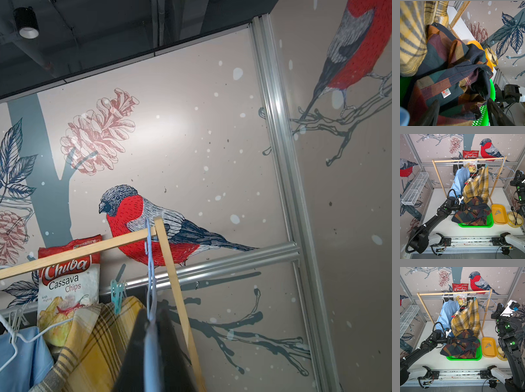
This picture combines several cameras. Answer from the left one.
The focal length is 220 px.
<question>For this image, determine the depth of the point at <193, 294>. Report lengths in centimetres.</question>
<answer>approx. 64.6 cm</answer>
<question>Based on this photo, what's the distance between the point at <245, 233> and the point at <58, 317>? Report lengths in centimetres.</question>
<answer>approx. 50.5 cm</answer>
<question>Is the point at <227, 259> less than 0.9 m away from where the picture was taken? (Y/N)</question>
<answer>Y</answer>
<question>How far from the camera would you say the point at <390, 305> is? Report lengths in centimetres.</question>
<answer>approx. 44.4 cm</answer>
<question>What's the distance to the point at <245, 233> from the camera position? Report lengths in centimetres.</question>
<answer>approx. 63.9 cm</answer>
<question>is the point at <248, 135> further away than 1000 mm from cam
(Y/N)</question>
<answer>N</answer>
